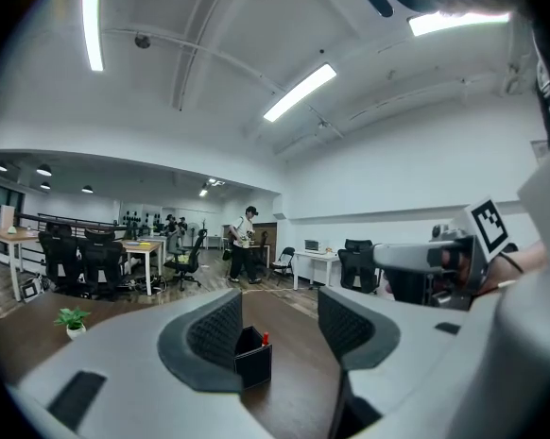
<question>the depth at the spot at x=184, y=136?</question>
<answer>Estimated at 2.246 m.</answer>
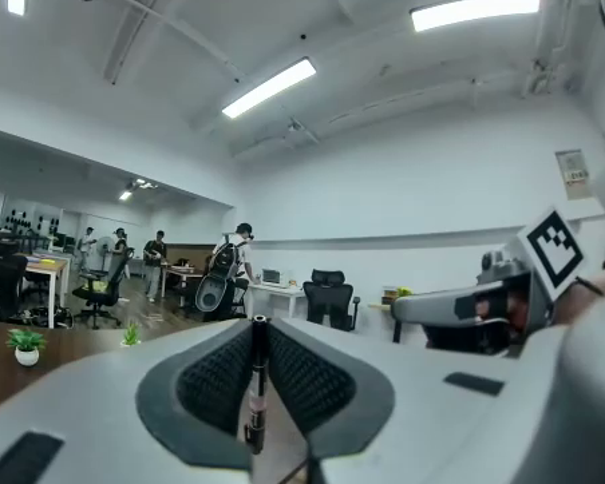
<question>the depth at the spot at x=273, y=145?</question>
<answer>Estimated at 3.287 m.</answer>
